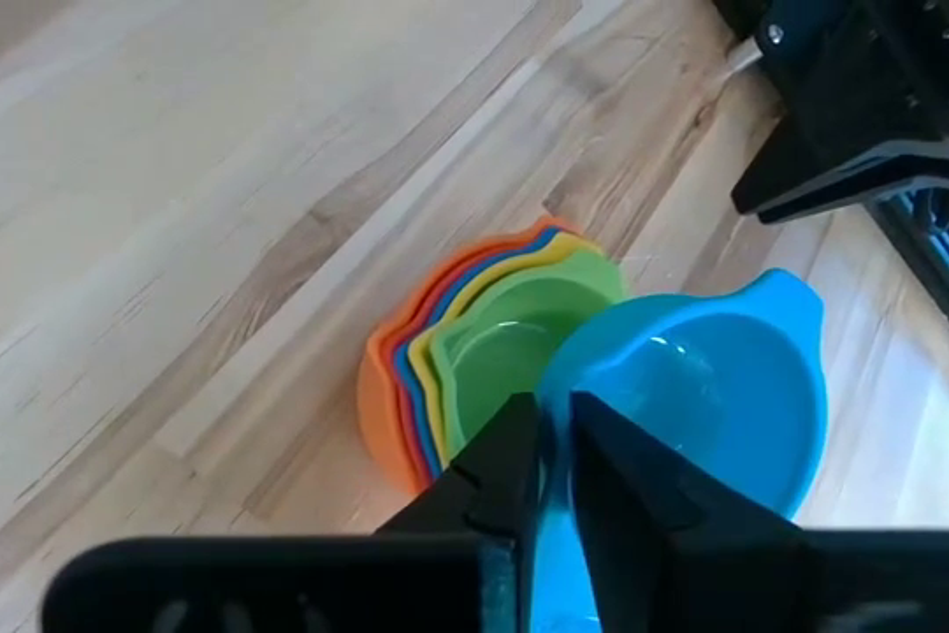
Operator: Compute the lateral displacement of the teal cup at (703, 405) from the center of the fingertips. Tell me briefly.
Robot: 0.035 meters right to line up with the teal cup at (703, 405).
Operator: What's the distance from my viewpoint to the teal cup at (703, 405)? Tell me briefly.
Robot: About 0.129 meters from the camera.
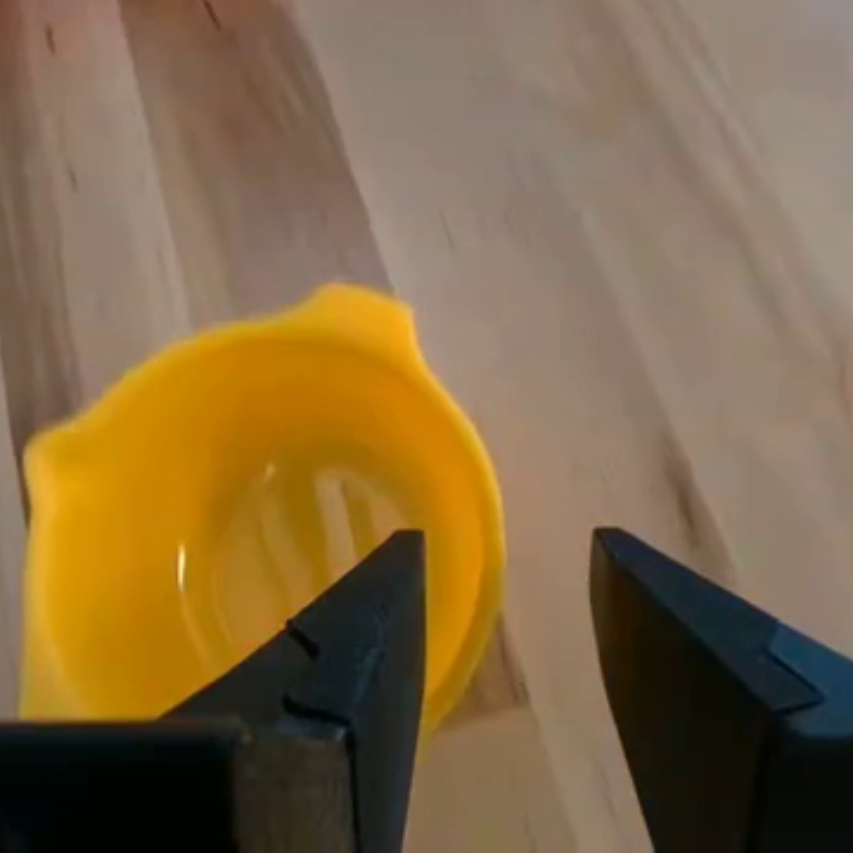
Operator: Compute the lateral displacement of the yellow cup at (252, 558) from the center of the fingertips. Tell me briefly.
Robot: 0.048 meters left to line up with the yellow cup at (252, 558).
Operator: What's the distance from my viewpoint to the yellow cup at (252, 558)? Tell me briefly.
Robot: About 0.149 meters from the camera.
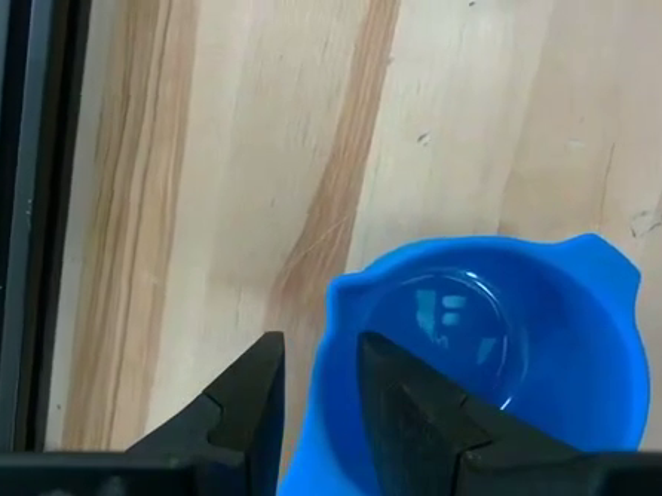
Operator: Compute the lateral displacement of the blue cup at (480, 377) from the center of the fingertips. Tell me briefly.
Robot: 0.052 meters right to line up with the blue cup at (480, 377).
Operator: What's the distance from my viewpoint to the blue cup at (480, 377)? Tell me briefly.
Robot: About 0.150 meters from the camera.
